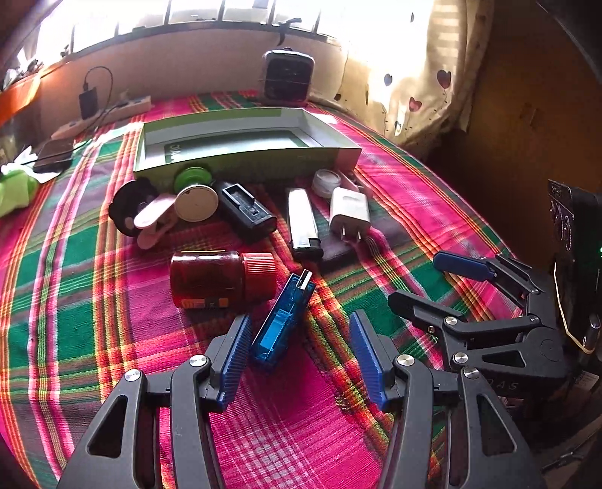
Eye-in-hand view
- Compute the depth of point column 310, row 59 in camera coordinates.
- 14.3in
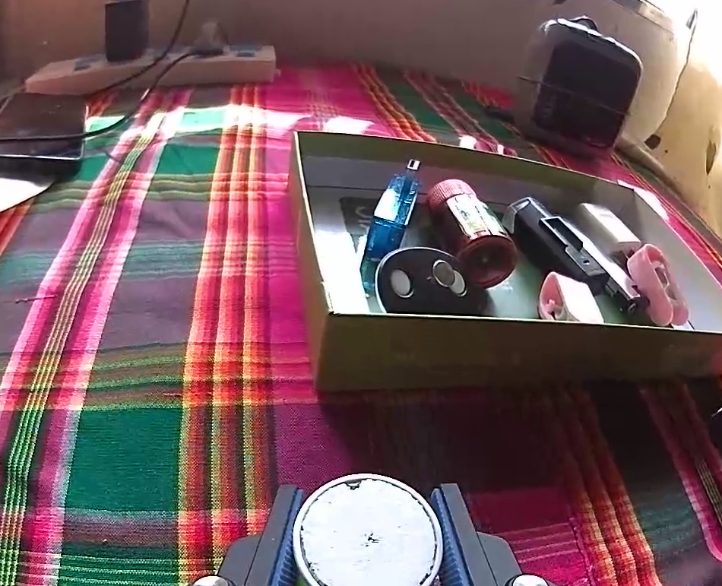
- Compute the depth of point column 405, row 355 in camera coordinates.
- 5.9in
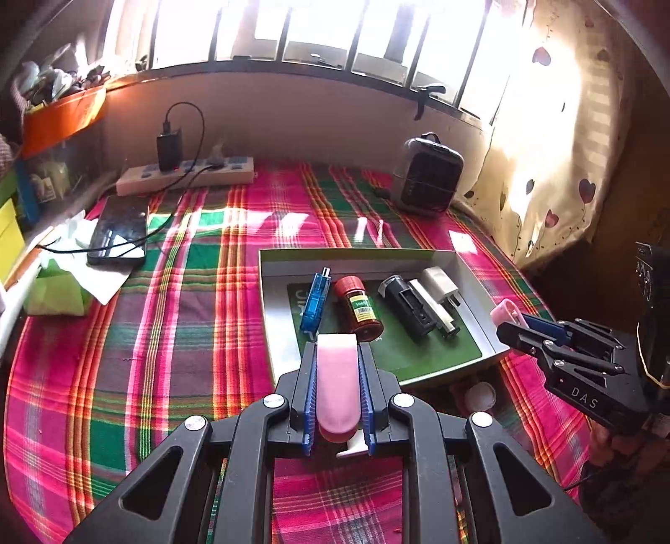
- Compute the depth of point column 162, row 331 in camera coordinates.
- 7.3in
